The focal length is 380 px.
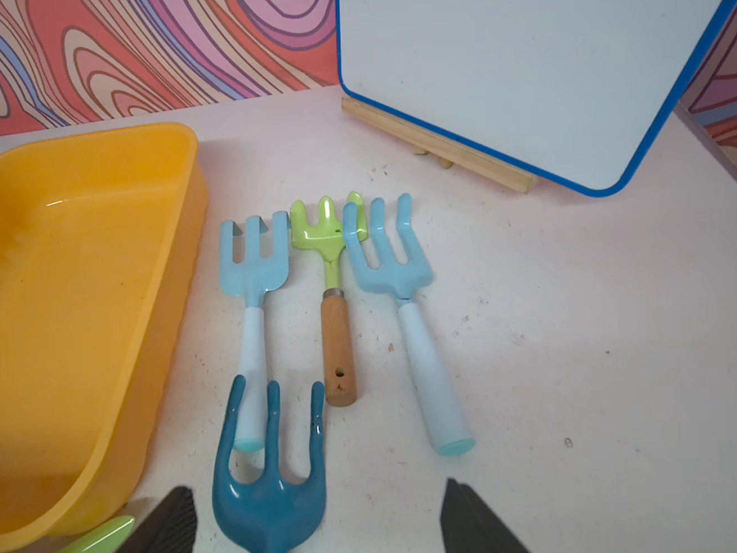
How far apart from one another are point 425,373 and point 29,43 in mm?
662

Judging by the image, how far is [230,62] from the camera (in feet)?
1.713

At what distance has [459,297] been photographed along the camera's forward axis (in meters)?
0.321

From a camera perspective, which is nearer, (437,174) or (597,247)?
(597,247)

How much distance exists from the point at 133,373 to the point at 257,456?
0.099m

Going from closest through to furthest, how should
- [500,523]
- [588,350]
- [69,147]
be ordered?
[500,523] < [588,350] < [69,147]

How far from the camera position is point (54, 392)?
0.281 metres

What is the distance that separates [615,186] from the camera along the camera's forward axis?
0.301 m

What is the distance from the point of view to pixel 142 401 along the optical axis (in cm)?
23.7

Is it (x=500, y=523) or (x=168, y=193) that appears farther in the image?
(x=168, y=193)

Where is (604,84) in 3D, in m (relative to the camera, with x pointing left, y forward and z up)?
(-0.154, 0.274, 0.118)

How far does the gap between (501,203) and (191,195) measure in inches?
11.49

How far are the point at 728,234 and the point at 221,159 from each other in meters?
0.496

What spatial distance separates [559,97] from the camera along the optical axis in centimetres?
29.6

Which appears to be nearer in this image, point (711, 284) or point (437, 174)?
point (711, 284)

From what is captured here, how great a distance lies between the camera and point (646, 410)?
26.6 cm

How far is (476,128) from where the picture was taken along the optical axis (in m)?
0.352

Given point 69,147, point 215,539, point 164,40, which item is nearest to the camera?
point 215,539

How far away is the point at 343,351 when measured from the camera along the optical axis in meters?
0.274

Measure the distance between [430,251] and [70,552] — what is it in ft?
1.096

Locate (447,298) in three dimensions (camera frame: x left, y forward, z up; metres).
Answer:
(-0.063, 0.322, -0.018)

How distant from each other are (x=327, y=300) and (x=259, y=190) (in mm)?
180

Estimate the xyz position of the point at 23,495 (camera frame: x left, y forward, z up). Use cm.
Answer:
(24.8, 23.6, -14.7)
